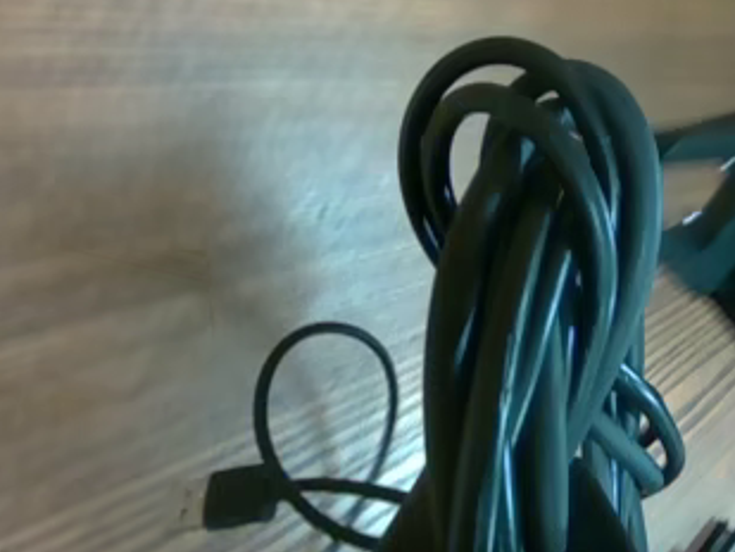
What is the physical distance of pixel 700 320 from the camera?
1.632 ft

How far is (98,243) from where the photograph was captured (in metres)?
0.230

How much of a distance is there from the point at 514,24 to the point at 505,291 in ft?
0.996

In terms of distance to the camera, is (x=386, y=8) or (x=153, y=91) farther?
(x=386, y=8)

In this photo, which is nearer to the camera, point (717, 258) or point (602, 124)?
point (602, 124)

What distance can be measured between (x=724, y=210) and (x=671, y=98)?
0.278 m

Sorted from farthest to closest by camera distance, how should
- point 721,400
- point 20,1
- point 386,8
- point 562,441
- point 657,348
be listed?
point 721,400, point 657,348, point 386,8, point 20,1, point 562,441

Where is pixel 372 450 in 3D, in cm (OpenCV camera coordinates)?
(0.3, 6.5, 30.0)

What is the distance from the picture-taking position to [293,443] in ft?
0.906

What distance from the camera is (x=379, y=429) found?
302 mm

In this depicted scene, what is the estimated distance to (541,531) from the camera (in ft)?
0.239

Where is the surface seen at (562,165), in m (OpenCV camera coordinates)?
(0.021, -0.012, 0.080)

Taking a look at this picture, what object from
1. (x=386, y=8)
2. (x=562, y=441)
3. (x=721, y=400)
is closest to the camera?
(x=562, y=441)

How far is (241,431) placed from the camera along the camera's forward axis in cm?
26.3

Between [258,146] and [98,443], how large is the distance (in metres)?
0.101

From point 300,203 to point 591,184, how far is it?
0.657ft

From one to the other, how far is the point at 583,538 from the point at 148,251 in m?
0.191

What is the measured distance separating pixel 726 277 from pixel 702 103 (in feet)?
1.042

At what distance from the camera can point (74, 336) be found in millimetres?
227

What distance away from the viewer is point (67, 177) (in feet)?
0.734

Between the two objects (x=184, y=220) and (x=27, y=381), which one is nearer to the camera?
(x=27, y=381)

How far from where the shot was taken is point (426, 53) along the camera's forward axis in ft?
1.026

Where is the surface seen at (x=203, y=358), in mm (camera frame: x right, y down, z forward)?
(-49, 25, 253)
